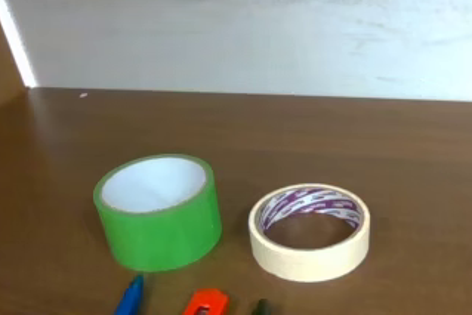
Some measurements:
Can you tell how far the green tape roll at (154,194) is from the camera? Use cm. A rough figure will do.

39 cm from the camera.

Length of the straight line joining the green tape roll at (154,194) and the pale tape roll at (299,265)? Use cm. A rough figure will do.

14 cm

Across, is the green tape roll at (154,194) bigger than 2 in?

yes

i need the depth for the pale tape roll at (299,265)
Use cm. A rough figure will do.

Around 33 cm.

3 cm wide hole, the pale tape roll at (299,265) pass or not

no

